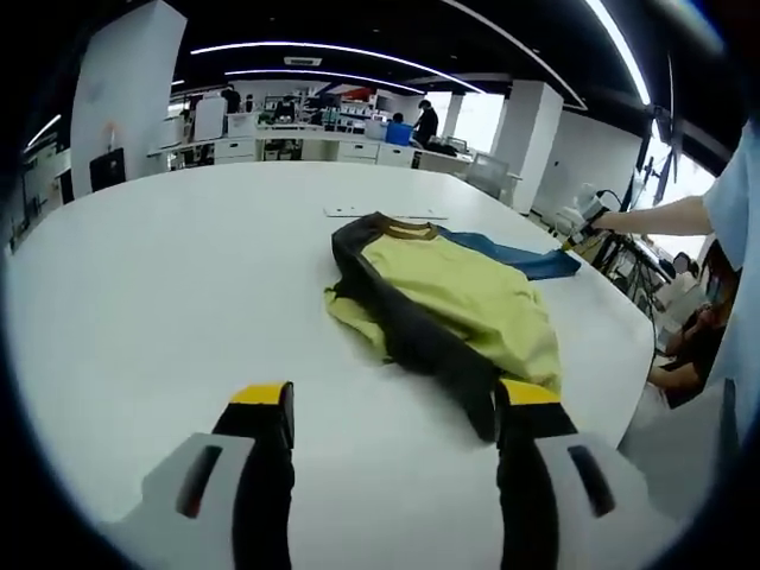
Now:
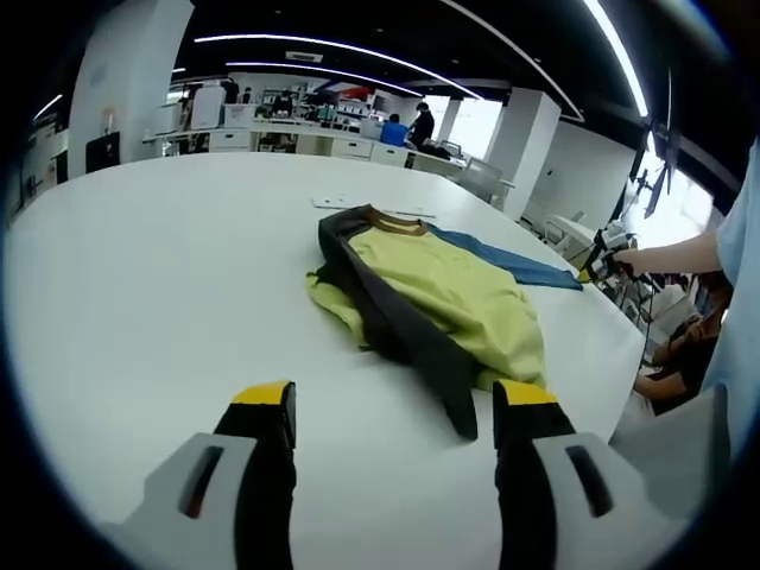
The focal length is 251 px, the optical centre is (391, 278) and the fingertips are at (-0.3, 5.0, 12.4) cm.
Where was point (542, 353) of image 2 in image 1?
[557, 354]
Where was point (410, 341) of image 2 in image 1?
[429, 351]
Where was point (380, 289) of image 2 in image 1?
[396, 299]
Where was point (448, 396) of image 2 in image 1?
[470, 403]
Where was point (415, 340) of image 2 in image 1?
[434, 349]
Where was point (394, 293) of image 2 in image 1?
[410, 303]
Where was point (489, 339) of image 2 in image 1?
[506, 344]
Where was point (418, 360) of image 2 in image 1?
[439, 370]
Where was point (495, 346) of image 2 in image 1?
[512, 351]
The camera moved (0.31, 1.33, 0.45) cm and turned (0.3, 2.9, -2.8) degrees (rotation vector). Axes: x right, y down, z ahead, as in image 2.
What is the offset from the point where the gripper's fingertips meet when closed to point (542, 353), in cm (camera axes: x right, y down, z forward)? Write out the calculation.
Match in image 1: (557, 354)
Lens distortion: too large to triangulate
Depth by eye ≈ 23.3 cm
Right of the camera ≈ 16.7 cm
Down from the camera ≈ 8.3 cm
Offset = (right, down, depth) - fingertips = (16.7, 8.3, 23.3) - (-0.3, 5.0, 12.4) = (17.0, 3.3, 10.9) cm
Would the fingertips close on that exact spot? no
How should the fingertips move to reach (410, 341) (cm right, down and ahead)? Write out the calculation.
Match in image 1: (429, 351)
Lens distortion: too large to triangulate
Depth by eye ≈ 20.7 cm
Right of the camera = (x - centre x) · depth / focal length = (410 - 391) · 20.7 / 251 = 1.6 cm
Down from the camera = (y - centre y) · depth / focal length = (341 - 278) · 20.7 / 251 = 5.2 cm
Offset = (right, down, depth) - fingertips = (1.6, 5.2, 20.7) - (-0.3, 5.0, 12.4) = (1.9, 0.2, 8.3) cm
Would the fingertips close on that exact spot? no
